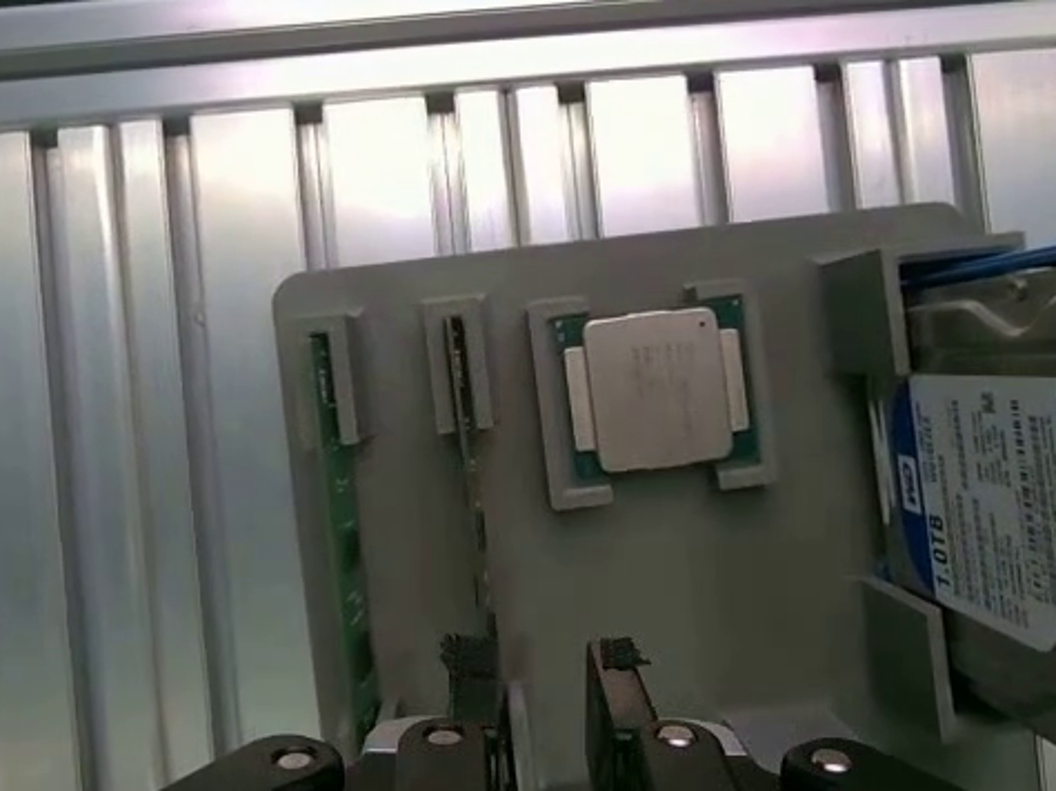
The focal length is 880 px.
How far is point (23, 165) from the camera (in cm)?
26.1
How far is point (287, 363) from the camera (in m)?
0.255
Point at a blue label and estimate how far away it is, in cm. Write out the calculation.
Location: (910, 505)
Edge pixels: (896, 393), (919, 574)
Size in the image = √((919 - 896)² + (574 - 393)²) = 182 px
True size ≈ 4.8 cm
Depth = focal length × true size / size in the image = 880 × 4.8 / 182 = 23.2 cm
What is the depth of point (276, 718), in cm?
25.4
